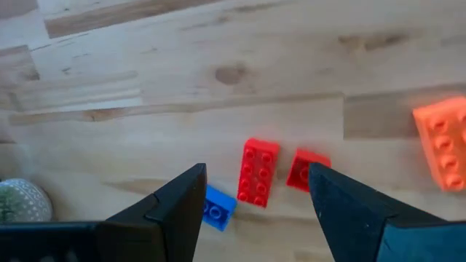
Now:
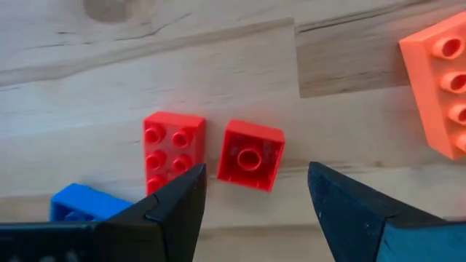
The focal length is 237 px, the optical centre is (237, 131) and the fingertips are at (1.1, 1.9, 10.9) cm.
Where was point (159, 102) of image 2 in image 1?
[252, 132]
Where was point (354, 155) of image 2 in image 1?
[380, 179]
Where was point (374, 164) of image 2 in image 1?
[394, 188]
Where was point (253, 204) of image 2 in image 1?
[306, 204]
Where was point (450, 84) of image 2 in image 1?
[439, 146]
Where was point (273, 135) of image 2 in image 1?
[323, 161]
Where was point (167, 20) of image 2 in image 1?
[263, 85]
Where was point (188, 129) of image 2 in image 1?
[271, 152]
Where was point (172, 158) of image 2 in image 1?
[258, 168]
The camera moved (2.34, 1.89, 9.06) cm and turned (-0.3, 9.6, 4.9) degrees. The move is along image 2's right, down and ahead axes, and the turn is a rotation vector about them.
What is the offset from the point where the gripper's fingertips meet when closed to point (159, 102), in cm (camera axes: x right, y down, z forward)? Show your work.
Same point in image 1: (252, 132)
Lens distortion: small
Without the rotation = (252, 132) rotated by (0.3, -9.6, -4.9) degrees = (212, 131)
Disparity in x = 212 - 159 = 53 px
Pixels from centre = 212 - 237 = -25 px
Depth = (focal length × move right - pixels from centre × move ahead) / disparity = (237 × 2.34 - (-25) × 9.06) / 53 = (554.58 - (-226.5)) / 53 = 781.08 / 53 = 14.7 cm
Right of the camera = (x - centre x) × depth / focal length = (159 - 237) × 14.7 / 237 = -4.8 cm
Down from the camera = (y - centre y) × depth / focal length = (102 - 131) × 14.7 / 237 = -1.8 cm
From the fingertips = (right, down, depth) - fingertips = (-4.8, -1.8, 14.7) - (1.1, 1.9, 10.9) = (-5.9, -3.7, 3.8) cm
If I closed now, would that point be between the fingertips? no
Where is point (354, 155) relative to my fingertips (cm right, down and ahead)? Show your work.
Same point in image 1: (380, 179)
Lens distortion: small
Without the rotation = (380, 179) rotated by (0.3, -9.6, -4.9) degrees = (333, 164)
Disparity in x = 333 - 354 = -21 px
Pixels from centre = 333 - 237 = 96 px
Depth = (focal length × move right - pixels from centre × move ahead) / disparity = (237 × 2.34 - 96 × 9.06) / (-21) = (554.58 - 869.76) / (-21) = -315.18 / (-21) = 15.0 cm
Right of the camera = (x - centre x) × depth / focal length = (354 - 237) × 15.0 / 237 = 7.4 cm
Down from the camera = (y - centre y) × depth / focal length = (155 - 131) × 15.0 / 237 = 1.5 cm
From the fingertips = (right, down, depth) - fingertips = (7.4, 1.5, 15.0) - (1.1, 1.9, 10.9) = (6.3, -0.4, 4.1) cm
If I closed now, would that point be between the fingertips? no
